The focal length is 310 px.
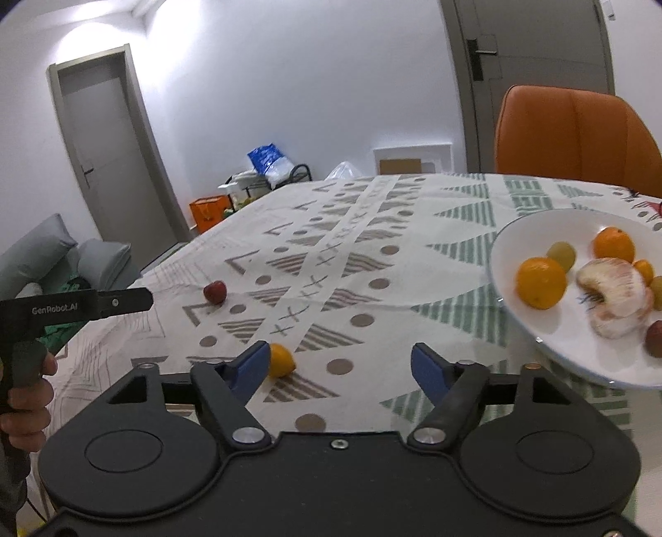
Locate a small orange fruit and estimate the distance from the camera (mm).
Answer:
(280,360), 197 mm

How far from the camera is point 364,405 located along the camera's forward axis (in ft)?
0.565

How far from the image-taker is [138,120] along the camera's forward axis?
6.592ft

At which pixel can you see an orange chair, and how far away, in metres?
[575,132], 0.518 metres

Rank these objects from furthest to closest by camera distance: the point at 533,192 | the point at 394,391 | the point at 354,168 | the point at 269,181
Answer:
the point at 269,181 > the point at 354,168 > the point at 533,192 > the point at 394,391

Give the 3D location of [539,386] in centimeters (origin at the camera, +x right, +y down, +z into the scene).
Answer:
(5.9, 3.4, 7.3)

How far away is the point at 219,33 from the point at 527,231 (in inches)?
92.80

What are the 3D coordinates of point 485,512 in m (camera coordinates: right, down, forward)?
(0.023, 0.038, 0.034)

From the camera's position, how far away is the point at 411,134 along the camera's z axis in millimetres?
1568

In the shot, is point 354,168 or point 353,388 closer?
point 353,388

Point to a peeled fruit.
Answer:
(612, 298)

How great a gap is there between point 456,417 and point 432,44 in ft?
5.676

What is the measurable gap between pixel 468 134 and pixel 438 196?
131.5 cm

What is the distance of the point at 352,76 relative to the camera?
1498 millimetres

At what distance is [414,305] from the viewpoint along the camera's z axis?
9.31 inches

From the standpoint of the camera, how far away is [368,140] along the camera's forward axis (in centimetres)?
169.2

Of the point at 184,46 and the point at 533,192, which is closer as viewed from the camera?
the point at 533,192

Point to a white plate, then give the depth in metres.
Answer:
(521, 236), 0.227 metres

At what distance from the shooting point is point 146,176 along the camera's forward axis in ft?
7.486

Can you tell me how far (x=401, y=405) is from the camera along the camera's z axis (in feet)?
0.543

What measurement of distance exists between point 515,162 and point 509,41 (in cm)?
112.8
